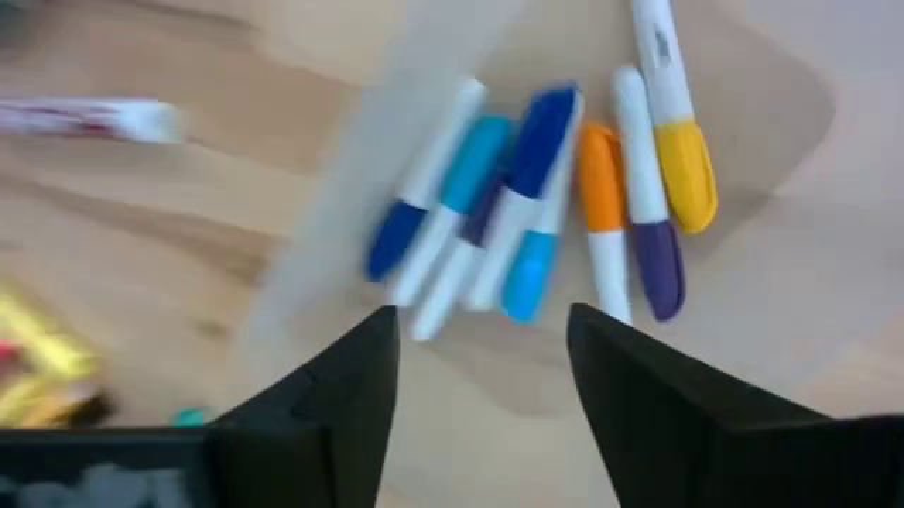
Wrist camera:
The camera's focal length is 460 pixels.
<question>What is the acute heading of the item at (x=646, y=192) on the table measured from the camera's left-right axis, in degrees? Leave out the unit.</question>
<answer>78</answer>
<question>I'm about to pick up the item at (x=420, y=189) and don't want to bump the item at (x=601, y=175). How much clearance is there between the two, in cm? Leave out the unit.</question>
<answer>3.6</answer>
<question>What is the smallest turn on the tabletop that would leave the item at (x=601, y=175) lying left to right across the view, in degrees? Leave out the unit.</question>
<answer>79</answer>
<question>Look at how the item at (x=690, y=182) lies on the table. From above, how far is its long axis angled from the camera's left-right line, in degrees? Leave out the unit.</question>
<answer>71</answer>
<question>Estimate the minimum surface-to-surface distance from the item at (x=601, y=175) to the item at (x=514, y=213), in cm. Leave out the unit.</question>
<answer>1.4</answer>
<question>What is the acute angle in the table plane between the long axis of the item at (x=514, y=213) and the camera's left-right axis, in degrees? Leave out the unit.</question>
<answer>68</answer>
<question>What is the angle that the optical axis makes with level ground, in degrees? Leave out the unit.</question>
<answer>68</answer>
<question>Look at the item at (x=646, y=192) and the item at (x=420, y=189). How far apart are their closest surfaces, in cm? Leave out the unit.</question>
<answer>4.4</answer>
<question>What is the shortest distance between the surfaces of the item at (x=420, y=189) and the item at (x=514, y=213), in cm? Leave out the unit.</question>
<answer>2.2</answer>
